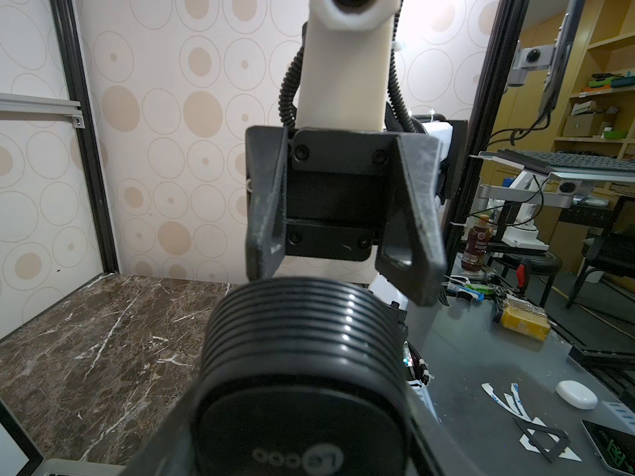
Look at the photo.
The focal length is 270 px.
Q1. Compute the depth of the black mouse @ (304, 370) in camera coordinates.
A1. 6 cm

Q2. Compute the depth of pixel (36, 166) in camera coordinates.
Options: 57 cm | 102 cm
A2. 57 cm

Q3. Compute the depth of pixel (45, 290) in camera coordinates.
Options: 60 cm | 15 cm | 30 cm
A3. 60 cm

Q4. Compute the depth of pixel (145, 435) in camera coordinates.
Options: 55 cm | 37 cm
A4. 37 cm

Q5. Compute the depth of pixel (103, 148) in camera coordinates.
Options: 110 cm | 173 cm | 70 cm
A5. 70 cm

Q6. Compute the depth of pixel (222, 156) in camera coordinates.
Options: 129 cm | 22 cm | 72 cm | 40 cm
A6. 72 cm

